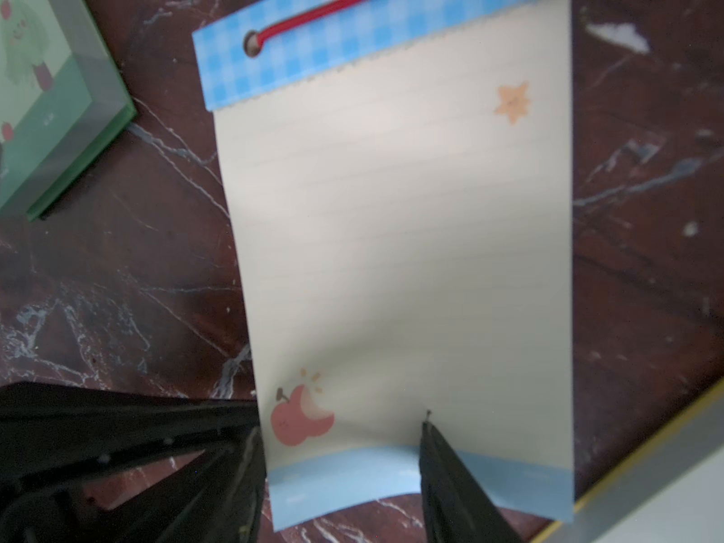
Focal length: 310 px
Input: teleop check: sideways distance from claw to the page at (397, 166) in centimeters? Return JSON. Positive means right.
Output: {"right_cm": 1.4}
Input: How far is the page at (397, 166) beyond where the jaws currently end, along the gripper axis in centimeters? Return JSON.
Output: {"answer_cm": 2.1}
